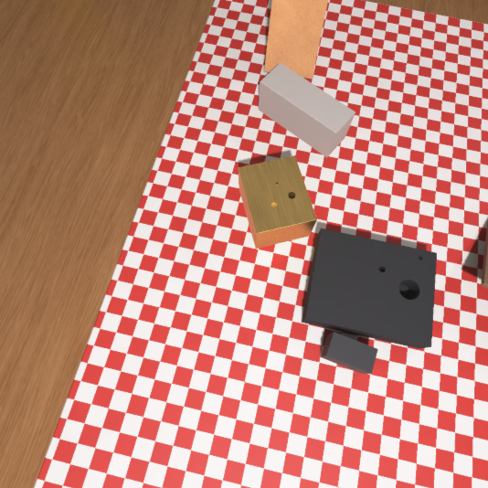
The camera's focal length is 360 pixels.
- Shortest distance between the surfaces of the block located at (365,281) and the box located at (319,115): 135 mm
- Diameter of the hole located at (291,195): 10 mm
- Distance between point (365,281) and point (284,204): 144 mm
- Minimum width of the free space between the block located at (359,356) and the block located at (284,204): 140 mm
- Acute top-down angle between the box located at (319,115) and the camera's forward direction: 49°
